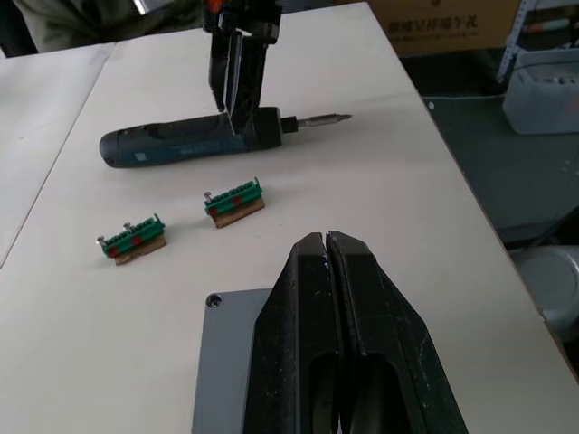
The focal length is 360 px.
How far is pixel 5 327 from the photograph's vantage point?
0.26 meters

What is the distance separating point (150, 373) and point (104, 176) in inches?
8.43

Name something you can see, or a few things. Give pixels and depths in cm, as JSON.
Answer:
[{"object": "lid", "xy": [226, 353], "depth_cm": 16.7}]

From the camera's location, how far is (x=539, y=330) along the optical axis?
0.21 meters

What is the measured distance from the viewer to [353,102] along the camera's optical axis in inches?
14.87

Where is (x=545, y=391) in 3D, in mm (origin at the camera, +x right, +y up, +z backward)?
(140, -96, -192)

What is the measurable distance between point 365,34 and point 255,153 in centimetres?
26.0

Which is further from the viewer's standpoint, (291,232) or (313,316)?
(291,232)

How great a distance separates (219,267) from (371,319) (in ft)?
0.71

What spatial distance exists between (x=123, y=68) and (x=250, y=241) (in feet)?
1.27

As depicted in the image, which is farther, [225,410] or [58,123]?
[58,123]

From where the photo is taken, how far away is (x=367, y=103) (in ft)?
1.23

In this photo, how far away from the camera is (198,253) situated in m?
0.28

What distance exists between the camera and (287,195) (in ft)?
1.00

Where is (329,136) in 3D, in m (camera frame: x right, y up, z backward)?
(0.039, 0.078, -0.347)

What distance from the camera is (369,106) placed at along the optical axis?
370 millimetres

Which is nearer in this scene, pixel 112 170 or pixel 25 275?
pixel 25 275

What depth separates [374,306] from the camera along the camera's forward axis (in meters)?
0.06
